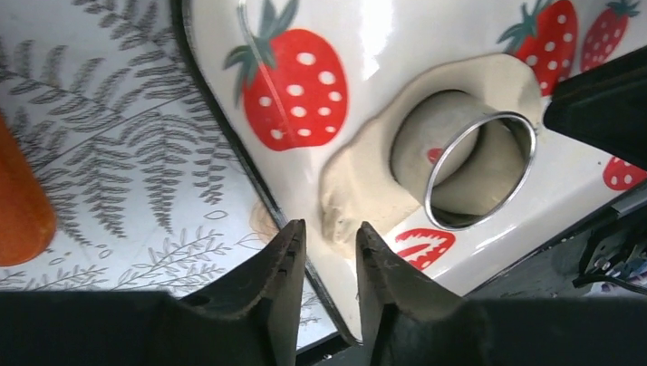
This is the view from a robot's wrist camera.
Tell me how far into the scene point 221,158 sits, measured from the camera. 6.2 in or so.
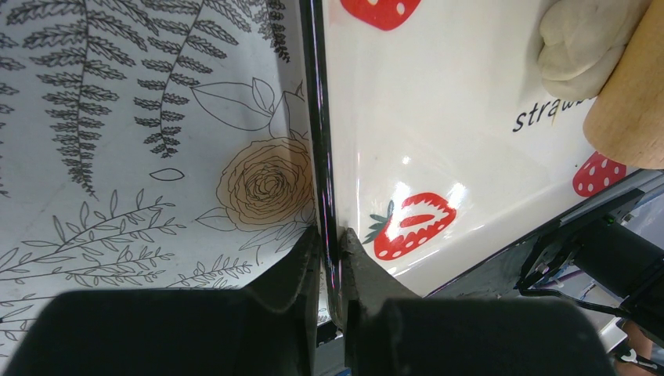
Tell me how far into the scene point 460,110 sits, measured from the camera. 5.9 in or so.
